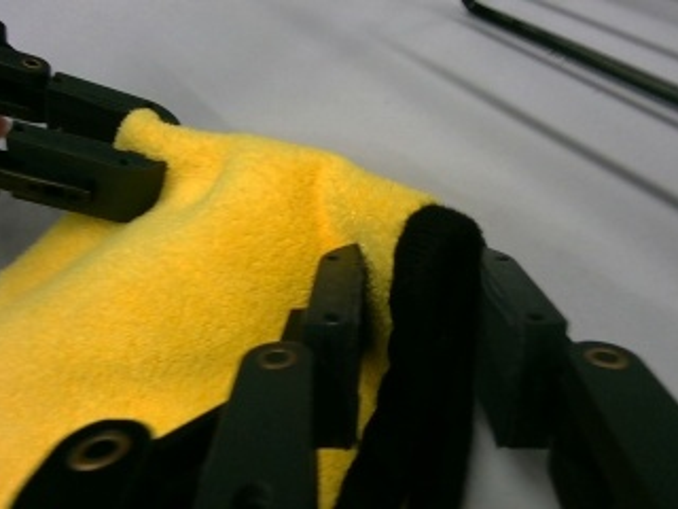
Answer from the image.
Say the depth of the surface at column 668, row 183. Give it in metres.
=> 0.106
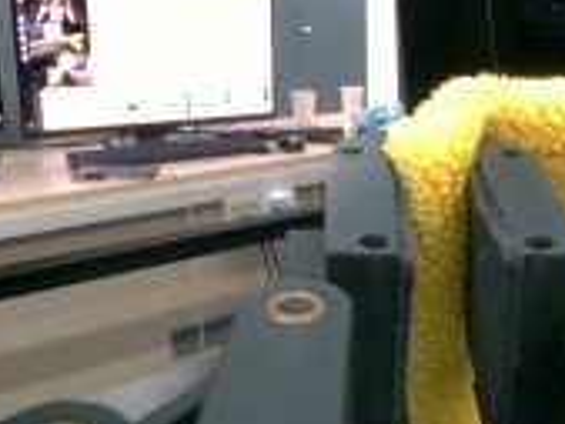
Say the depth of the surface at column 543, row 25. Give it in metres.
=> 1.373
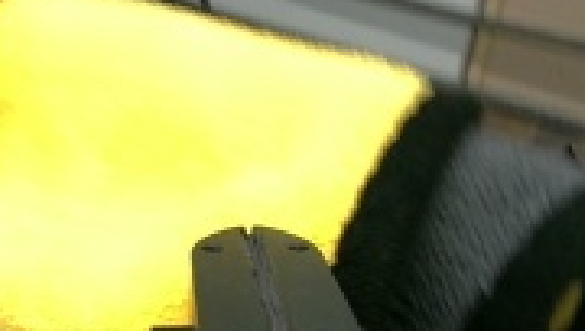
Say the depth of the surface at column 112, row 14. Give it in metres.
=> 0.178
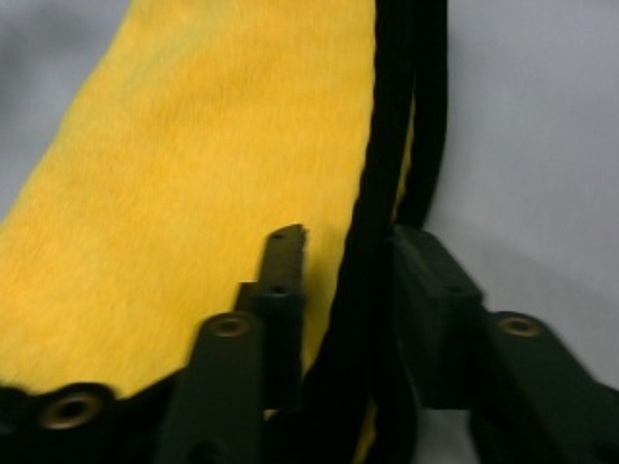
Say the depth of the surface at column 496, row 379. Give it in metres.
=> 0.062
